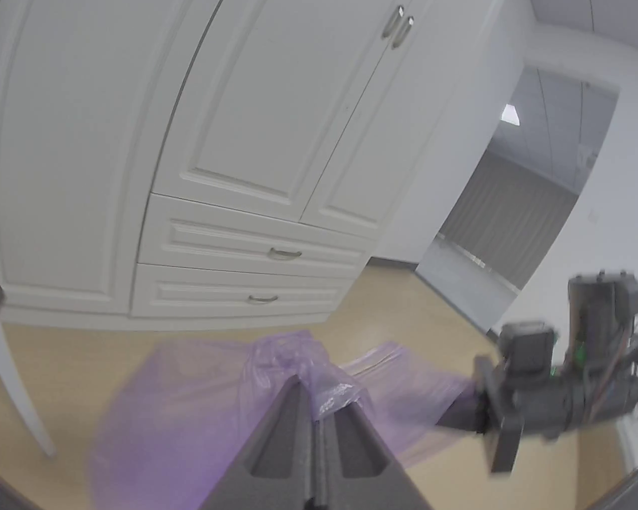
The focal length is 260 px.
### The spot at pixel (282, 89) is how far from the camera? Tell me briefly.
It's roughly 49.6 cm from the lens.

### From where the camera stands, is the spot at pixel (177, 79) or the spot at pixel (465, 359) closer? Tell me briefly.
The spot at pixel (177, 79) is closest.

### The spot at pixel (151, 86) — depth? Tell me briefly.
Approximately 36.2 cm.

### Tell me how far into the scene the spot at pixel (257, 165) sits, measured from the camera. Tell me briefly.
57.3 cm.

### Report the depth value at the spot at pixel (295, 165). Tell me briefly.
Around 62.7 cm.

### depth from camera for the spot at pixel (377, 309)
Tell me briefly.
About 152.1 cm from the camera.

### how far apart the spot at pixel (465, 359) and the spot at pixel (151, 86)
Tell me briefly.
I'd say 190.2 cm.

### If you measured straight from the spot at pixel (295, 165) to the spot at pixel (282, 89) with a ruler, what would you get? Tell me briefly.
Approximately 18.7 cm.

